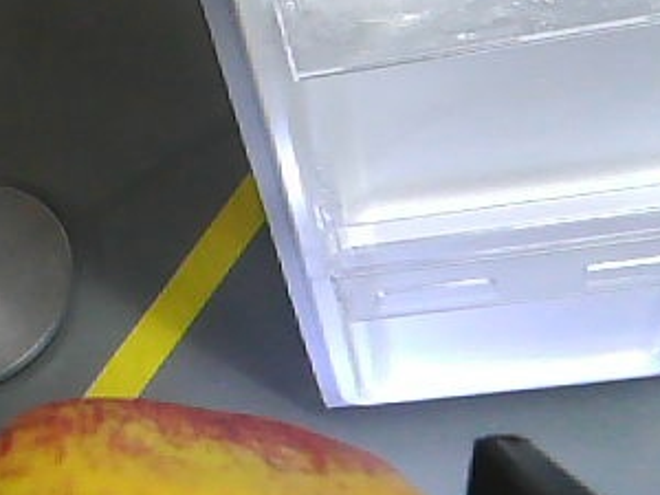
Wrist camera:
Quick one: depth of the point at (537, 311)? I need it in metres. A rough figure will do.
0.93 metres

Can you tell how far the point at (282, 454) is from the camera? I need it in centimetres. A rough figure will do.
10 centimetres

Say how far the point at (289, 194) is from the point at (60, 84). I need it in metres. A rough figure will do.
0.80 metres

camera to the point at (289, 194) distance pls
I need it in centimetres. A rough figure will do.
68 centimetres

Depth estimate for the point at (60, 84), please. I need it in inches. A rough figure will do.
55 inches

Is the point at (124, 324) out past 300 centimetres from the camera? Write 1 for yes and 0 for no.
0

